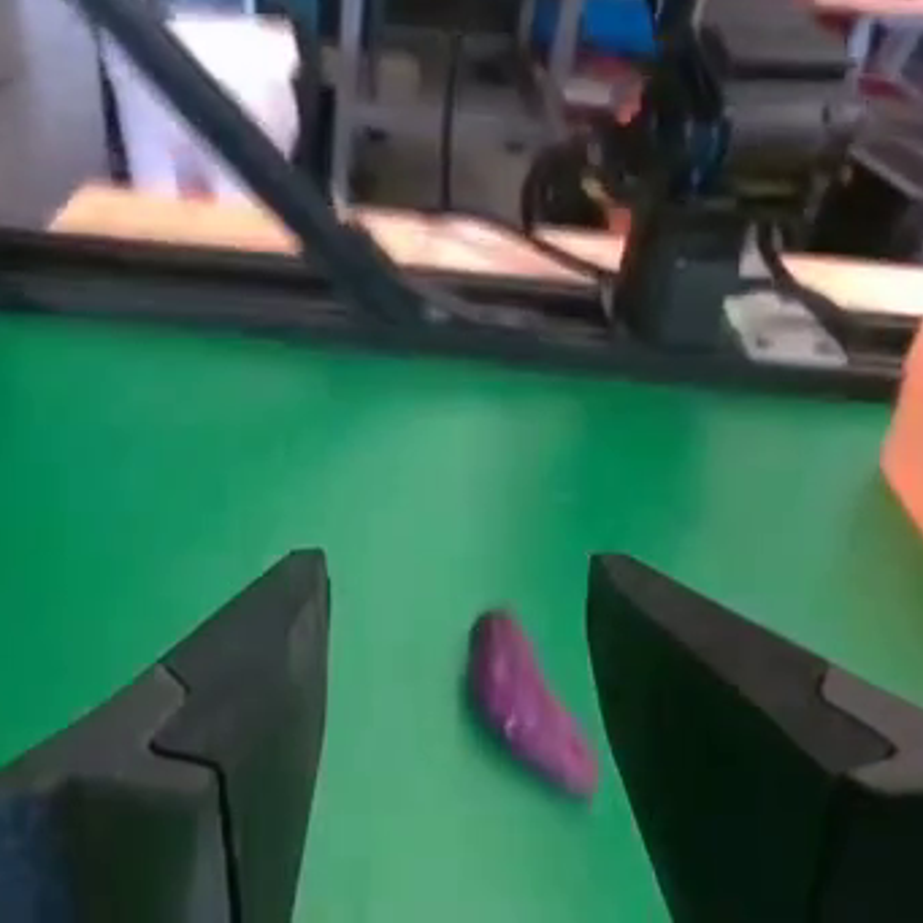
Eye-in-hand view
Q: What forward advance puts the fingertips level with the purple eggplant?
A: 11.4 cm.
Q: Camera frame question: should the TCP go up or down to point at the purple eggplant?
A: Down.
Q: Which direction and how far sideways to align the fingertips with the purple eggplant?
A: Right 3.0 cm.
